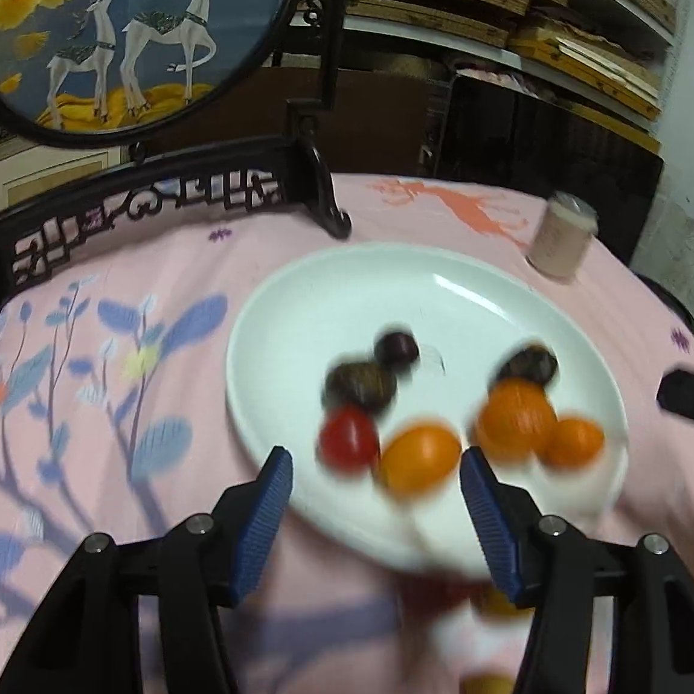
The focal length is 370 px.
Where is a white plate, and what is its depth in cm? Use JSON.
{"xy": [375, 289], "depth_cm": 28.8}
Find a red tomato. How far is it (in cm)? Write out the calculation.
Pixel: (349, 437)
Opposite edges: (335, 473), (363, 413)
Size in the image = √((363 - 335)² + (473 - 413)²) = 66 px
Actual size ≈ 3.1 cm
Distance = focal length · actual size / size in the image = 370 · 3.1 / 66 = 17.4 cm
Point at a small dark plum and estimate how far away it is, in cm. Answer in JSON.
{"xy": [396, 348], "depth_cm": 22.2}
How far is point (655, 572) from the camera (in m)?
0.050
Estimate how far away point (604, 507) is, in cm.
15.4
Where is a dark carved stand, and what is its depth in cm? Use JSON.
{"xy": [151, 211], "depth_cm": 28.9}
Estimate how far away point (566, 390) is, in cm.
24.8
